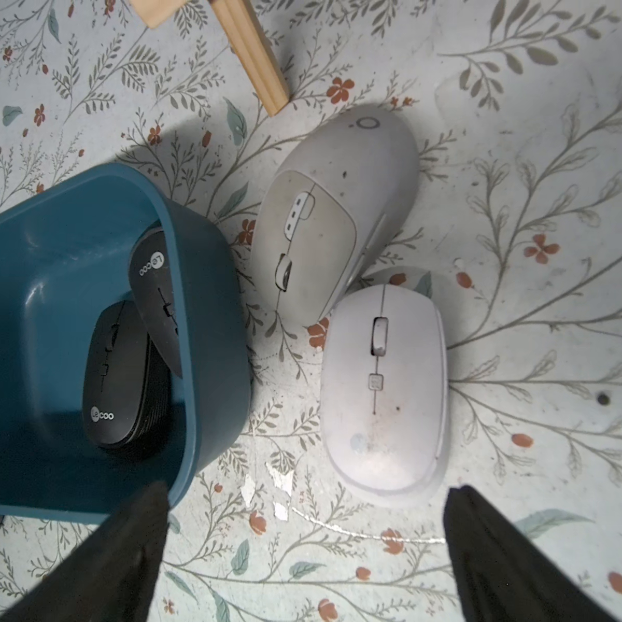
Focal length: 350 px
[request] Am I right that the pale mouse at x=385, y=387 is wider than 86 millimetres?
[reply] no
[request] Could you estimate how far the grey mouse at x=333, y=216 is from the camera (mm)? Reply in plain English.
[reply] It's about 153 millimetres away.
